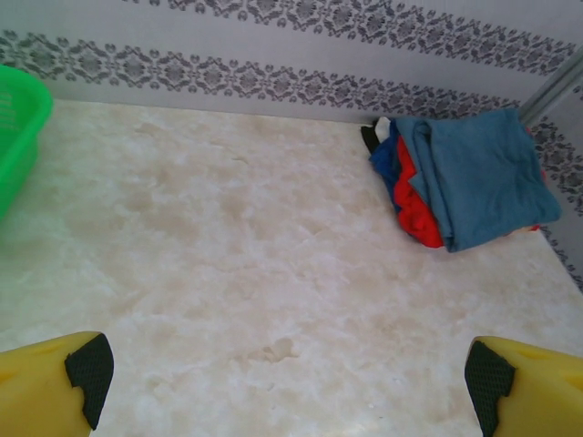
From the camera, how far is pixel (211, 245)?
0.492 meters.
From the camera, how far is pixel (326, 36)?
0.564 meters.
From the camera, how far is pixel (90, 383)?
0.086 meters.
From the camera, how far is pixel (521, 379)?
0.074 meters.
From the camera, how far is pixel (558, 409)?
0.064 meters.
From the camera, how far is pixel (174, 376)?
0.390 meters.
